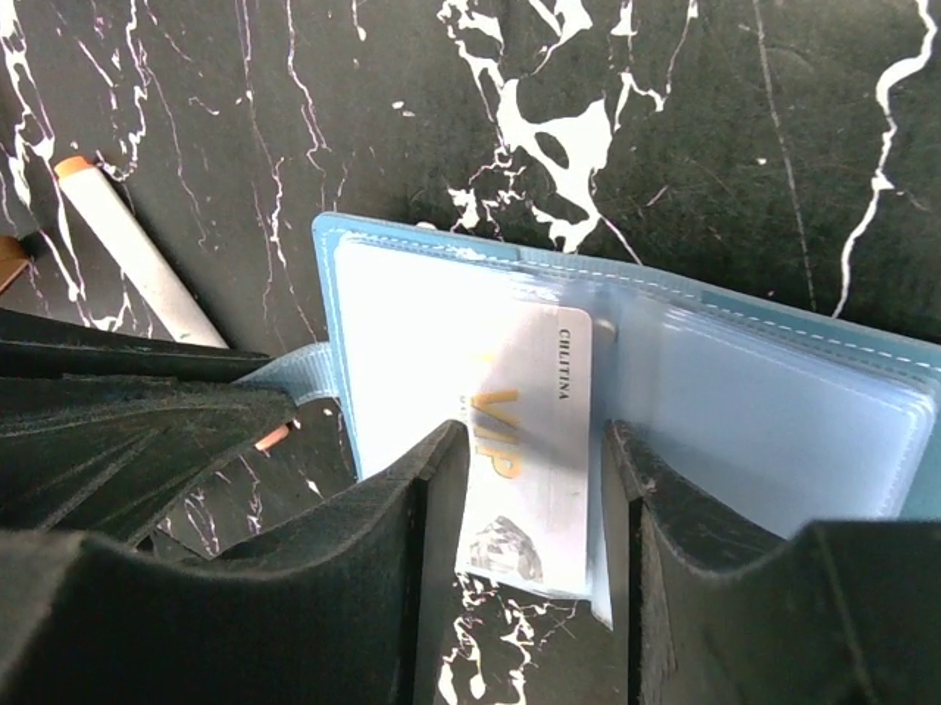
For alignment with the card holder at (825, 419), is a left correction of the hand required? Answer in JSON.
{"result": false}

